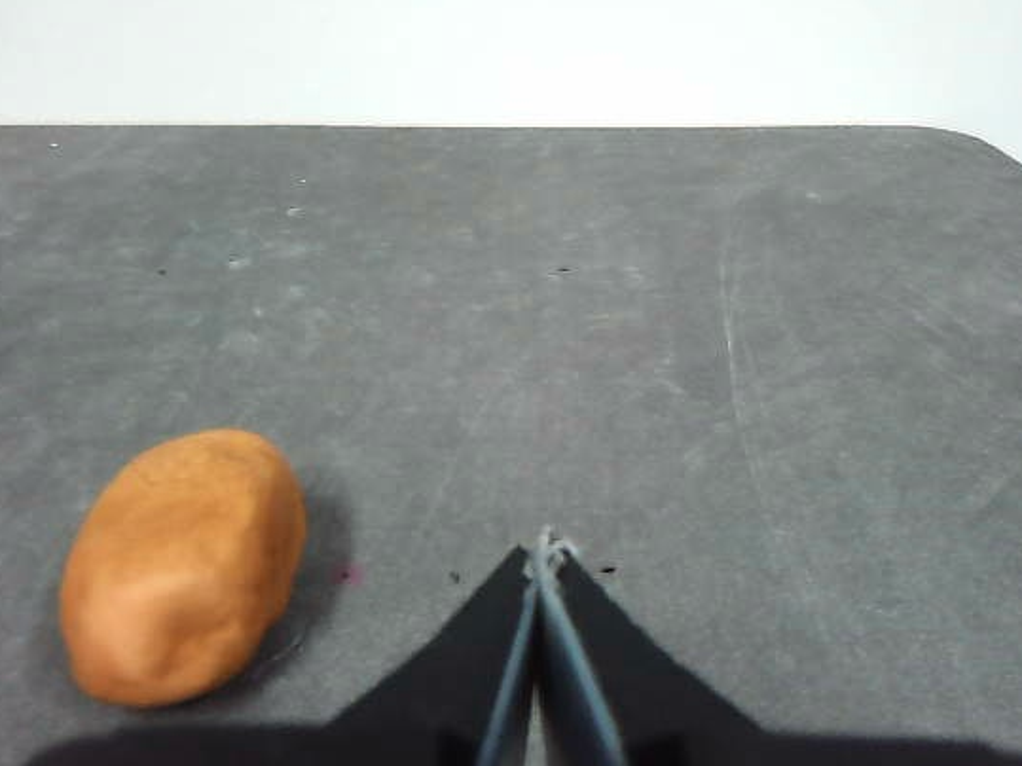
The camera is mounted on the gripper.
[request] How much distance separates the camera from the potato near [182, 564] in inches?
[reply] 8.9
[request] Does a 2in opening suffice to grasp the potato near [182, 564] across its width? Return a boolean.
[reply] false
